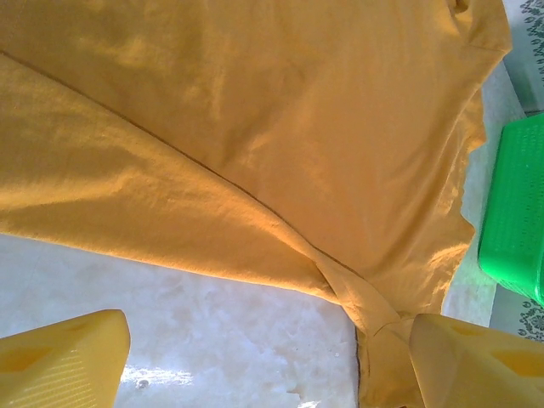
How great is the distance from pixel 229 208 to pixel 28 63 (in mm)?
140

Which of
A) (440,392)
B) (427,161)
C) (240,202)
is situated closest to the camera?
(440,392)

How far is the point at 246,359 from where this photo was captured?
0.877 ft

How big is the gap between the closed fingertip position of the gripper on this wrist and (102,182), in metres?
0.139

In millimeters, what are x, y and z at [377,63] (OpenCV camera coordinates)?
(121, -155, 360)

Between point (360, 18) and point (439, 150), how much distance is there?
20.8 centimetres

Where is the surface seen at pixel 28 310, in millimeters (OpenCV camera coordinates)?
(-123, 53, 170)

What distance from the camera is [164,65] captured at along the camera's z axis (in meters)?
0.208

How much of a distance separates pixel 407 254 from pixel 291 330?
197mm

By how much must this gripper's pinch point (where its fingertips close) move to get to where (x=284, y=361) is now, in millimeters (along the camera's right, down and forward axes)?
(15, 104, 203)

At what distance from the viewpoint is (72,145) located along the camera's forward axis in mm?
174

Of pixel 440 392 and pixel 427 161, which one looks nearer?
pixel 440 392

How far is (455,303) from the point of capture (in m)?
0.558

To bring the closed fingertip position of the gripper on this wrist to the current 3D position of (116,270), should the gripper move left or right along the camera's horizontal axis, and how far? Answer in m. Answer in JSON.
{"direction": "left", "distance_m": 0.090}

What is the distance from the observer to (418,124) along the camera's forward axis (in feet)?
1.395

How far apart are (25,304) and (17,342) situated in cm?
12.1

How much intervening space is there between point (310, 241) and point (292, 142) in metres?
0.091

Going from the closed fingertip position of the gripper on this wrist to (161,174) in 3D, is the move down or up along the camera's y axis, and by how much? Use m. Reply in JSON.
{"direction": "up", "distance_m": 0.054}

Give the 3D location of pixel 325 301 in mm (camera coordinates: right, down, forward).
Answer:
(59, 93, 330)

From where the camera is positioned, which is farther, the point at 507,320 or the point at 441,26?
the point at 507,320

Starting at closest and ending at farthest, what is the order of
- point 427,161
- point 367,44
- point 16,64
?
point 16,64, point 367,44, point 427,161

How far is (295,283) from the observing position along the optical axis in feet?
0.947

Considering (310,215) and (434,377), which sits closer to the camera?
(434,377)

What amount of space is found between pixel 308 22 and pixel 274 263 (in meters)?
0.207

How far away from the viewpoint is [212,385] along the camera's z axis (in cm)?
24.8

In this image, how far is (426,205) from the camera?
43.9cm

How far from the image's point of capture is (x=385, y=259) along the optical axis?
1.275ft
